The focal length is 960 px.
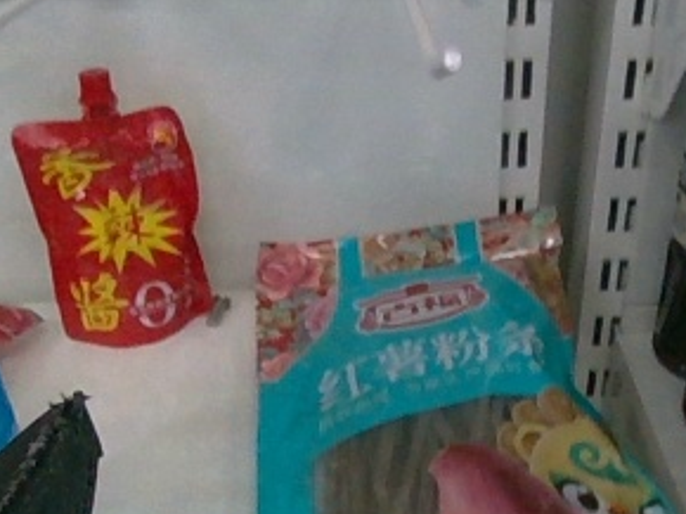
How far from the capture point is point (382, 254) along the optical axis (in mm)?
624

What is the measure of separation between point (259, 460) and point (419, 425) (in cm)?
8.4

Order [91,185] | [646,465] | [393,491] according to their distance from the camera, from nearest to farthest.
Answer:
[393,491]
[91,185]
[646,465]

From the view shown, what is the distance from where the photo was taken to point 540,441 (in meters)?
0.45

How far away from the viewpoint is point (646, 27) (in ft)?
1.88

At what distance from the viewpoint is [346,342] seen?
1.789ft

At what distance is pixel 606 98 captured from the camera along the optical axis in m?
0.60

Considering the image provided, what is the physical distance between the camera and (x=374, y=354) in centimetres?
52.4

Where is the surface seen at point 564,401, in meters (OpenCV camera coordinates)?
(0.110, 0.072, 0.469)

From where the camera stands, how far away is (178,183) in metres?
0.57

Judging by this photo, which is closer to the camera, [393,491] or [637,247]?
[393,491]

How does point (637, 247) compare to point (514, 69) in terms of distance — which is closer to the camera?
point (514, 69)

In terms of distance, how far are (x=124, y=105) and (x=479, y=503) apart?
12.84 inches

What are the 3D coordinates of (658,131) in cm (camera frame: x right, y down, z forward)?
(20.5, -8.2, 60.6)

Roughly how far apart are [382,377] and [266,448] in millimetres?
70

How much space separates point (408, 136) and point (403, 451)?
0.752ft

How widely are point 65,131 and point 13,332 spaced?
0.13 metres

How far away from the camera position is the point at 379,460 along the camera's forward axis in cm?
45.5

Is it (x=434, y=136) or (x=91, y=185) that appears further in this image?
(x=434, y=136)

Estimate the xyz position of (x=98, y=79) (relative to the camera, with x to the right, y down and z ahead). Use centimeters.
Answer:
(-13.3, -9.7, 52.3)

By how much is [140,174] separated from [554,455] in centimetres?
28.5

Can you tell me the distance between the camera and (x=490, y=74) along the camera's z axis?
59.0 centimetres

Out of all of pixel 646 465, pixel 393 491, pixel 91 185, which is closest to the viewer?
pixel 393 491
